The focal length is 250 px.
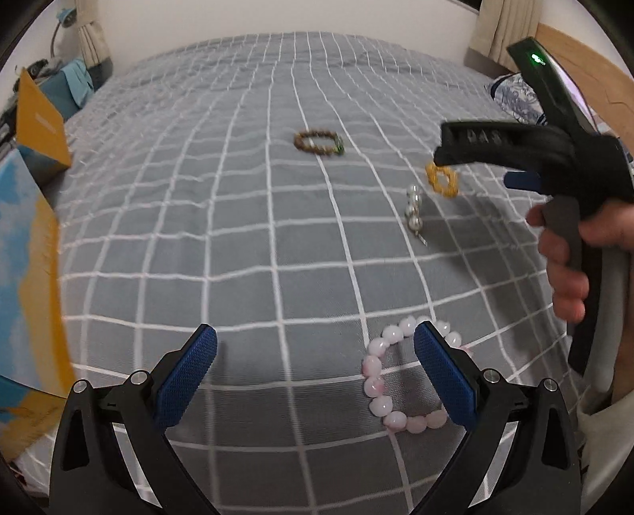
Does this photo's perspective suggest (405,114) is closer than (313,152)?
No

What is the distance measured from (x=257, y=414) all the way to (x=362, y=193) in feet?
0.591

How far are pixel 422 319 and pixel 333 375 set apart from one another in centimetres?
6.6

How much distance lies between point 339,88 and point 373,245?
1.391 ft

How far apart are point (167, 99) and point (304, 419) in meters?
0.626

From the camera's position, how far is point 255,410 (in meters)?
0.109

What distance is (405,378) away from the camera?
0.402ft

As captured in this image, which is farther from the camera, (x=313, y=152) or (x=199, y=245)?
(x=313, y=152)

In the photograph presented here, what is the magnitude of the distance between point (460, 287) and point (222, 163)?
9.38 inches

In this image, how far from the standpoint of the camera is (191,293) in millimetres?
145

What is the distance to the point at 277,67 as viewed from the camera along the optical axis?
52.2 cm

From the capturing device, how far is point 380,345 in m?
0.129

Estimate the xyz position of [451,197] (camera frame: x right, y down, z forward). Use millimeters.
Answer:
(137, -62, 219)

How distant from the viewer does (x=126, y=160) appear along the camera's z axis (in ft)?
0.740

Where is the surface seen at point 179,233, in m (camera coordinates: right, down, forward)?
(-0.106, -0.019, 0.169)

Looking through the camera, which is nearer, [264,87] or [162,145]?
[162,145]

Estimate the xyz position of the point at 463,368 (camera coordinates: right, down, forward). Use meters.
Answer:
(0.053, 0.040, 0.070)

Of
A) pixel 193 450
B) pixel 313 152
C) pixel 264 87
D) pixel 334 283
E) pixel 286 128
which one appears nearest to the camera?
pixel 193 450

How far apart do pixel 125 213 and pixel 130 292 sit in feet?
0.284

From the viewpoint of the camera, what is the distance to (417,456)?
0.304 feet

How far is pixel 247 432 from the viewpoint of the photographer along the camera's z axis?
100mm

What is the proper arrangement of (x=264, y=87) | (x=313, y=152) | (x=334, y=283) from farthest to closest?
(x=264, y=87) > (x=313, y=152) > (x=334, y=283)

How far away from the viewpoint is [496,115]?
1.758 ft
